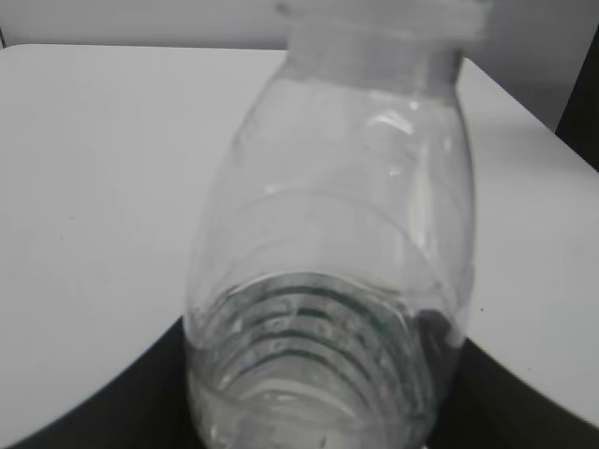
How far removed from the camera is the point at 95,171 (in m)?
0.375

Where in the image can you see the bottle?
(328, 281)

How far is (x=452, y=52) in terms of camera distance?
62.8 cm

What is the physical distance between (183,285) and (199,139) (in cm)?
18.7

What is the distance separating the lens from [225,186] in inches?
14.04

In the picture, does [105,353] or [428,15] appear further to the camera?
[428,15]

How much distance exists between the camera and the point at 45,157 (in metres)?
0.389

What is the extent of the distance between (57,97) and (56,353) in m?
0.343

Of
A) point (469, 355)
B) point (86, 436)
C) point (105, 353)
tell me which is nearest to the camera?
point (86, 436)

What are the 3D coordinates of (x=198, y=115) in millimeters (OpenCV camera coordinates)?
(-102, -95, 466)

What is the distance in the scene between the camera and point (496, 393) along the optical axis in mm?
80

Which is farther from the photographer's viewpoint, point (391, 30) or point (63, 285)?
point (391, 30)

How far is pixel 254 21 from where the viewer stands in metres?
0.635

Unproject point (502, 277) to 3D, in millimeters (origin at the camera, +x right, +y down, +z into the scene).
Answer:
(126, 42, 288)

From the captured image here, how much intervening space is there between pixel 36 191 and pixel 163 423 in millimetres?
319

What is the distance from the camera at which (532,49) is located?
0.673 metres

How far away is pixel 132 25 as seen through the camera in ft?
2.055

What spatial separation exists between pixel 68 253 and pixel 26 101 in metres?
0.264
